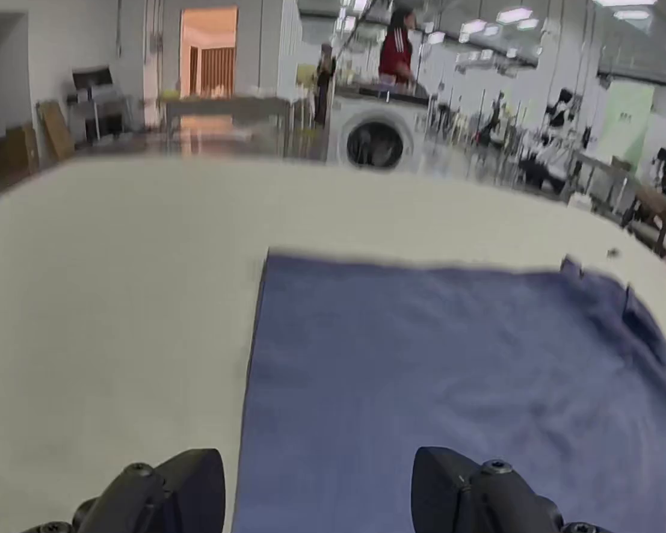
[request] So which is further, the surface at column 592, row 440 or the surface at column 553, row 499? Tell me briefly.
[reply] The surface at column 592, row 440, by depth.
[request] Depth-wise, the surface at column 429, row 207 or the surface at column 372, row 467: which comes first? Answer in a sentence.
[reply] That's the surface at column 372, row 467.
[request] Roughly how far is the surface at column 372, row 467 from the surface at column 259, row 345 in the actual scene? No need to be exact. Tell me briefly.
[reply] Around 15 cm, point to point.
[request] Estimate depth: the surface at column 295, row 180. No need to be exact. Tell me briefly.
[reply] 78 cm.
